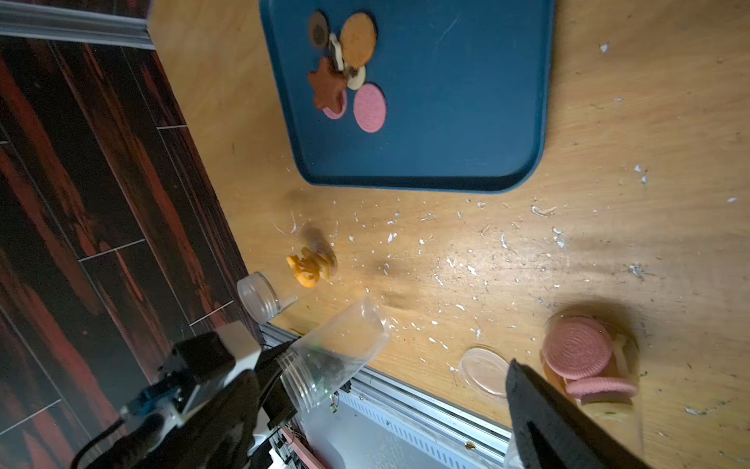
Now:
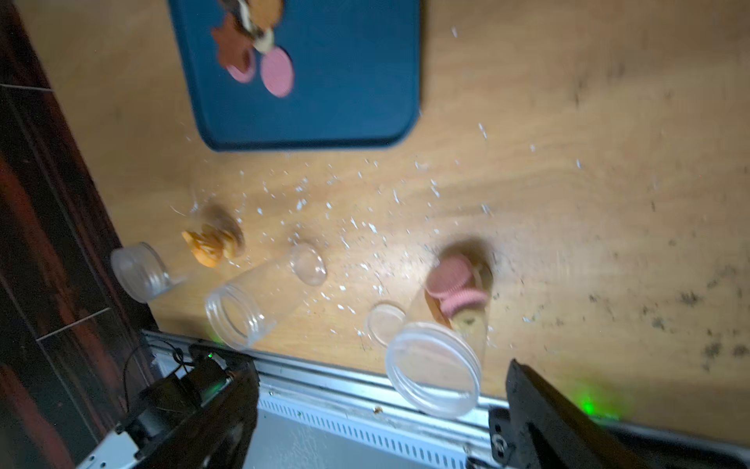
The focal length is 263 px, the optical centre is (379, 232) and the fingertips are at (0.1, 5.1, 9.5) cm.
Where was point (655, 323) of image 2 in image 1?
out of view
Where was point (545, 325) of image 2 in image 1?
[724, 426]
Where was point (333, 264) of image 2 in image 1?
[424, 298]
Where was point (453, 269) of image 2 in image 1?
[584, 342]
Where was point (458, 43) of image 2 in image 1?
[608, 66]
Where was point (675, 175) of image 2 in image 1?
out of view
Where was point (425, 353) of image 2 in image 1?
out of view
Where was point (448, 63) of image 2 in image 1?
[590, 90]
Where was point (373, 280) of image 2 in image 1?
[470, 322]
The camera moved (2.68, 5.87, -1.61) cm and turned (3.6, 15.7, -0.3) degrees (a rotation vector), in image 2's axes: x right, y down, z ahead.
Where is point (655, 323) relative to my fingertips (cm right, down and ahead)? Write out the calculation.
Same point in image 1: out of view, so can't triangulate
Estimated depth ≈ 21.2 cm
Right of the camera ≈ 22.3 cm
Down from the camera ≈ 6.9 cm
From the fingertips = (right, down, depth) - fingertips = (22.3, 6.9, 21.2) - (0.1, 5.1, 9.5) = (22.2, 1.8, 11.7) cm
Would closing now pinch that exact spot? no
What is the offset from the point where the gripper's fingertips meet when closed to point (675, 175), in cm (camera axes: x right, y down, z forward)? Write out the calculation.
Same point in image 1: out of view, so can't triangulate
Estimated depth ≈ 18.2 cm
Right of the camera ≈ 20.6 cm
Down from the camera ≈ -3.7 cm
From the fingertips = (right, down, depth) - fingertips = (20.6, -3.7, 18.2) - (0.1, 5.1, 9.5) = (20.5, -8.8, 8.7) cm
Would closing now pinch that exact spot? no
